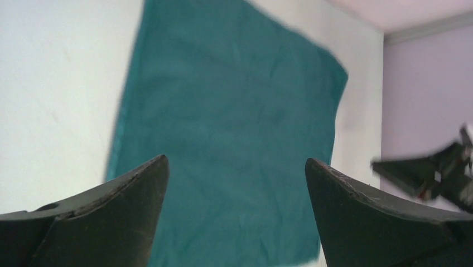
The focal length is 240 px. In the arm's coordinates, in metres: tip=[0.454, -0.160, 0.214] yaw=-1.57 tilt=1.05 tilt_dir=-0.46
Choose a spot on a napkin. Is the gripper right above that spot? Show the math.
Napkin: at (223, 123)
Spot straight below the gripper: (143, 149)
Gap right in the picture ≈ 0.122 m
Gap up in the picture ≈ 0.038 m
Picture right, in the arm's axes = (cos(yaw), sin(yaw)) = (cos(-1.57), sin(-1.57)) = (0.001, -1.000)
Picture up, in the arm's axes = (-sin(yaw), cos(yaw)) = (1.000, 0.001)
Move = gap right × picture right + gap up × picture up = 0.122 × (0.001, -1.000) + 0.038 × (1.000, 0.001) = (0.038, -0.122) m
New position = tip + move = (0.454, -0.160) + (0.038, -0.122) = (0.492, -0.282) m
Distance to move = √(0.038² + (-0.122)²) = 0.128 m
Lined up (within 0.02 m)? 0.128 ≥ 0.02, so no
